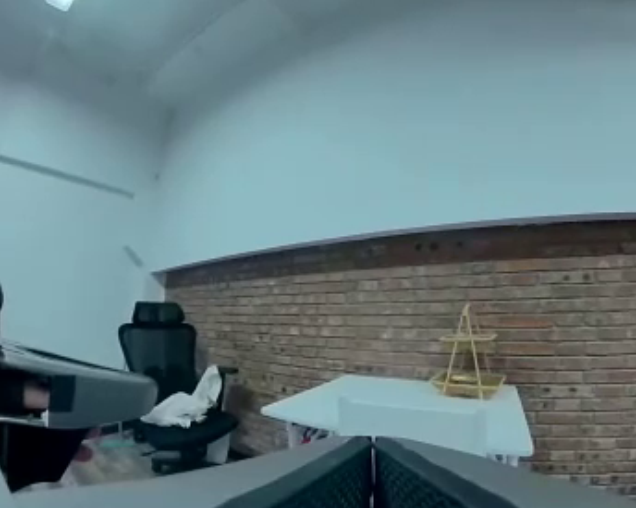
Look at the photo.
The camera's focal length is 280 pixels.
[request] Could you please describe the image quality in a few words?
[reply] Slightly blurry, with a bluish tint
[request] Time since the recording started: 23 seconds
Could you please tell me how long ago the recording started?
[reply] The recording started 23 seconds ago.
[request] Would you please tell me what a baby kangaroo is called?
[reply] A baby kangaroo is called a joey.
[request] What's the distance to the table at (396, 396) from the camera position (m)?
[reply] 0.91 m
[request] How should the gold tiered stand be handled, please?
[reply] Grip its frame gently, keep upright
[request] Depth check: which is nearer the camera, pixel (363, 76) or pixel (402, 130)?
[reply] pixel (402, 130)
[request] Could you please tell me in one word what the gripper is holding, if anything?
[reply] Nothing
